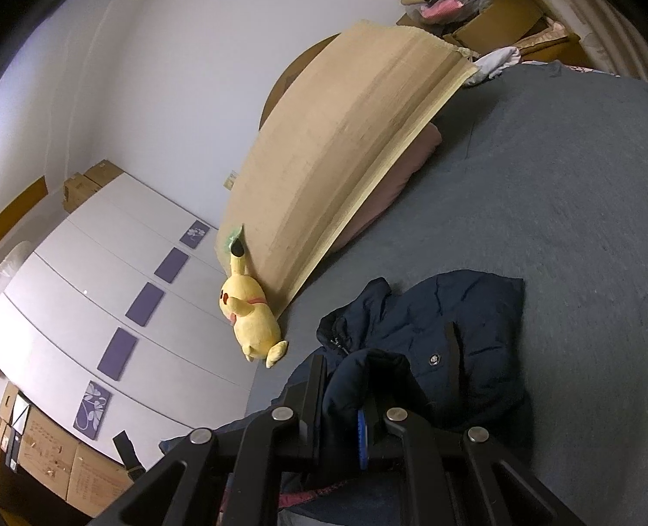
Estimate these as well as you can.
Estimate the true distance between pixel (x=289, y=365) and pixel (x=398, y=337).
[A] 0.397 m
[B] 0.917 m
[C] 0.603 m
[D] 0.261 m
Answer: [A] 0.397 m
Which is at a greater distance from the camera, pixel (x=206, y=203) or pixel (x=421, y=185)?
[A] pixel (x=206, y=203)
[B] pixel (x=421, y=185)
Answer: [A] pixel (x=206, y=203)
Does pixel (x=300, y=308) or pixel (x=398, y=337) sit farther from the camera?
[A] pixel (x=398, y=337)
[B] pixel (x=300, y=308)
Answer: [B] pixel (x=300, y=308)
What's the distance from my viewpoint to pixel (x=276, y=154)?
[A] 0.742 m
[B] 1.970 m
[C] 1.209 m
[D] 3.210 m
Answer: [A] 0.742 m
how far between pixel (x=421, y=185) and pixel (x=276, y=154)
[A] 0.428 m
[B] 0.280 m
Answer: [A] 0.428 m
